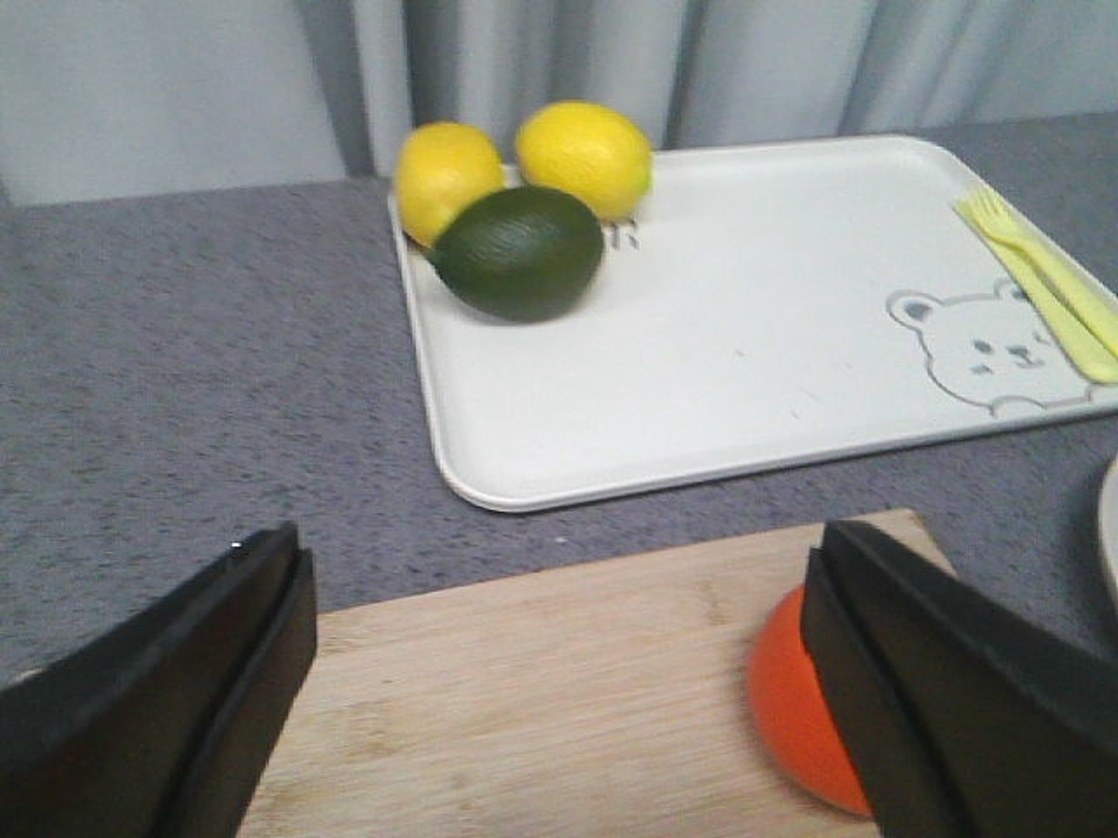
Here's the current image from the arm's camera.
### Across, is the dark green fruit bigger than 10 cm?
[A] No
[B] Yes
A

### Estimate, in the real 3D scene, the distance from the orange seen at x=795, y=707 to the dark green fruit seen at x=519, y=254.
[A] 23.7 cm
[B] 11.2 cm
A

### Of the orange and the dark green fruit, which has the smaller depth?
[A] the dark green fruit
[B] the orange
B

